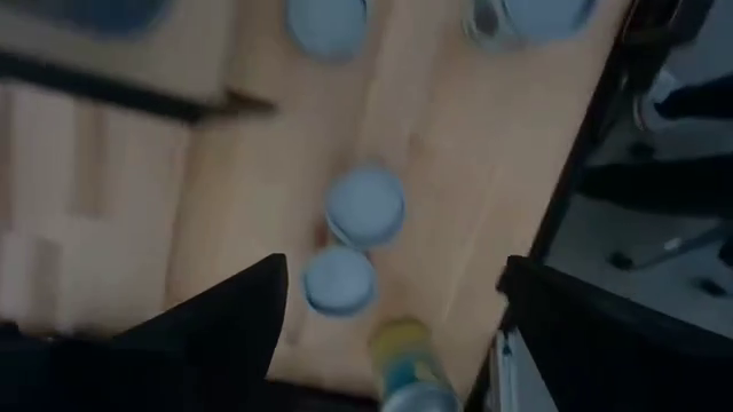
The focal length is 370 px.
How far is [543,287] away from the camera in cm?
8.7

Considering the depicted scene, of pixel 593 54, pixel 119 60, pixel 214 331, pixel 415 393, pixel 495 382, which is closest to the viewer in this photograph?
pixel 214 331

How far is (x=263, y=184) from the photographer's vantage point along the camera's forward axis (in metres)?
0.331

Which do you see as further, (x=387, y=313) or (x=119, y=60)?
(x=387, y=313)

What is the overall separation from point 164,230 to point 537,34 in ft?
1.110

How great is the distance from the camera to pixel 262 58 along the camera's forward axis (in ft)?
0.996

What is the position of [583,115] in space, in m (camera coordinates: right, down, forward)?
(0.198, -0.088, 0.340)

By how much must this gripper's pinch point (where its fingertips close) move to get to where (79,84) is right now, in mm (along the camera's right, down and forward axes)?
(-122, -68, 32)

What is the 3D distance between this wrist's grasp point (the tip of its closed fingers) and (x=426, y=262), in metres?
0.262

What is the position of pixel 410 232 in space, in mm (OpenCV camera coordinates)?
(40, 22, 356)

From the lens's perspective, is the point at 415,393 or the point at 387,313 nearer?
the point at 415,393

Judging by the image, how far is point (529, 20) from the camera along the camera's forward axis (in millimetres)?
245

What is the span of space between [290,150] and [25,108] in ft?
0.696

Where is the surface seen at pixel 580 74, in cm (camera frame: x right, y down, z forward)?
(18.9, -12.1, 33.0)

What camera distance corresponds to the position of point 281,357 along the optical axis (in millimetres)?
376

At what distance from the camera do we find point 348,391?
39.5 centimetres

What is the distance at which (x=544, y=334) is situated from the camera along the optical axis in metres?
0.087

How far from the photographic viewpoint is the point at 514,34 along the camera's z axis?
251 mm

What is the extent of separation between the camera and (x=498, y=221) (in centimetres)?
36.2

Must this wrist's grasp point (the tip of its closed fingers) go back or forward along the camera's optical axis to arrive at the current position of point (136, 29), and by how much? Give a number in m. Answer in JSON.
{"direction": "forward", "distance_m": 0.053}

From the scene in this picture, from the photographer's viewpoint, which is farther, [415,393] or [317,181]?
[317,181]

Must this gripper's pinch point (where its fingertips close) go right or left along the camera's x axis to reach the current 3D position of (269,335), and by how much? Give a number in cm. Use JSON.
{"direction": "left", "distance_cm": 3.5}

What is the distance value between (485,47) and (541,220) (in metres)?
0.173

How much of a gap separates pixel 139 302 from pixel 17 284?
10.4 cm

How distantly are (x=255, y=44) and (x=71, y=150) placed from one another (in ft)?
0.588

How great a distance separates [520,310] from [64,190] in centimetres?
37.5

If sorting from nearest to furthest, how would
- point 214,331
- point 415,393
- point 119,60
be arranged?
point 214,331, point 119,60, point 415,393
